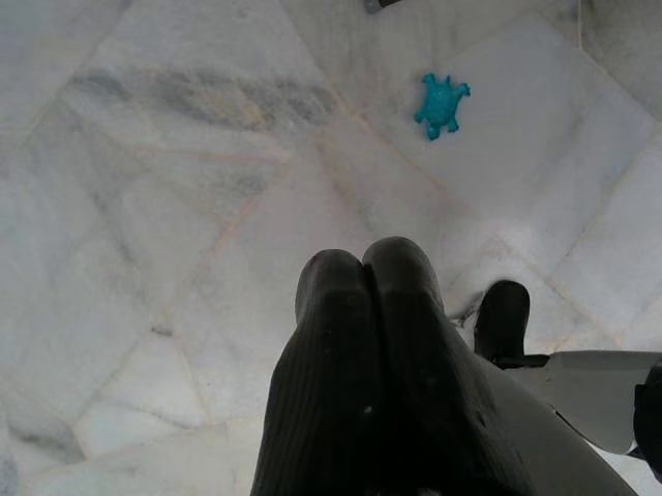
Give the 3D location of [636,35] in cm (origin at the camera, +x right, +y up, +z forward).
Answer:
(44.8, 31.6, 61.9)

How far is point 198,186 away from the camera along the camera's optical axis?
0.62 metres

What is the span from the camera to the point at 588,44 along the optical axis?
0.62 metres

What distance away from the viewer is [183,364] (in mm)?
635

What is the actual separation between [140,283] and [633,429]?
2.028 ft

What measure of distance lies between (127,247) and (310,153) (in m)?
0.31

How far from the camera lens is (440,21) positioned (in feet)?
2.00

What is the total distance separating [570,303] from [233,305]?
510mm

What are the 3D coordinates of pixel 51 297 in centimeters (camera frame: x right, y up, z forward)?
(-43.0, -7.4, 63.0)

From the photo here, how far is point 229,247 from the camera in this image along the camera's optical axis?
625 mm

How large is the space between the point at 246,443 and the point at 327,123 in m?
0.50

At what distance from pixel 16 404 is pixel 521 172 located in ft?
2.77

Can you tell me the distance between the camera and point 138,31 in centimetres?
61.6

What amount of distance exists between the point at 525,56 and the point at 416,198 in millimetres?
266

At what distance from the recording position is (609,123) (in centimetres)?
62.3

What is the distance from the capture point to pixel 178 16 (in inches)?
24.19

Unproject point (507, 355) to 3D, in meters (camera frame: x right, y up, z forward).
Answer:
(0.245, -0.154, 0.593)

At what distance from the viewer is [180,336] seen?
0.63 m
